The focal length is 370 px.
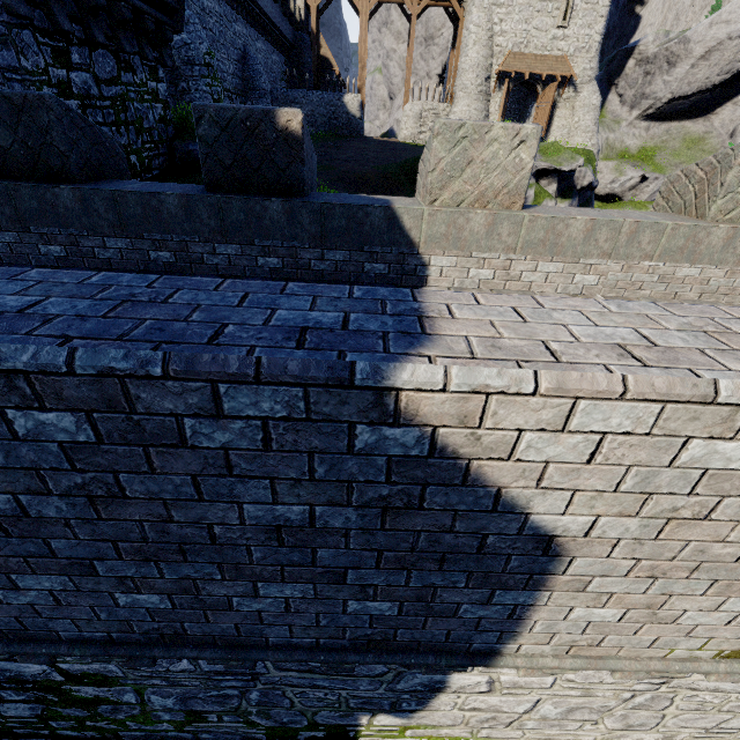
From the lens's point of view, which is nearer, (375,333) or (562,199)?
(375,333)

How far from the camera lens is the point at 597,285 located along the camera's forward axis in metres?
5.40

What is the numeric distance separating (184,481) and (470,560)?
1638mm

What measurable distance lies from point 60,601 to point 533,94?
40.1m

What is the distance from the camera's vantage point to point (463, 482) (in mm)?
1814

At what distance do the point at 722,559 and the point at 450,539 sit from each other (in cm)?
161

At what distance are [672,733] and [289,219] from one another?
357 inches

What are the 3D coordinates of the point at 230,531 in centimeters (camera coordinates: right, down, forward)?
(-76, 88, 203)

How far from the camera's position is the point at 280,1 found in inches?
1207

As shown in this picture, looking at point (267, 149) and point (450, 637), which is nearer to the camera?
point (450, 637)

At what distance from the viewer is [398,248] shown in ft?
16.8

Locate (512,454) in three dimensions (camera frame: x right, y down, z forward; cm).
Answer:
(66, 39, 171)

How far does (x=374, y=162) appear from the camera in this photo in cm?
2233

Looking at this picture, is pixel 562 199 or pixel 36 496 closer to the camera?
pixel 36 496

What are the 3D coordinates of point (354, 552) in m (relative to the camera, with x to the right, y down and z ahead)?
(-0.09, 1.05, 2.13)

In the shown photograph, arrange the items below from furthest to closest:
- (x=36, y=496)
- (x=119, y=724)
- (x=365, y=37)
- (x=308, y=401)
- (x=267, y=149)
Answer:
(x=365, y=37) > (x=119, y=724) > (x=267, y=149) > (x=36, y=496) > (x=308, y=401)

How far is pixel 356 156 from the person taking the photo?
23562mm

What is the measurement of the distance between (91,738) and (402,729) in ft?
15.2

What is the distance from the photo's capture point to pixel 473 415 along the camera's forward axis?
1.59 metres

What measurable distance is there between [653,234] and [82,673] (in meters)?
8.96

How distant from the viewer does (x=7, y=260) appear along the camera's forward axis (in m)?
5.24

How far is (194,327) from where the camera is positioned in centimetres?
167

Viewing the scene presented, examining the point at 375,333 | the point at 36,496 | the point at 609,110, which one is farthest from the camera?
the point at 609,110
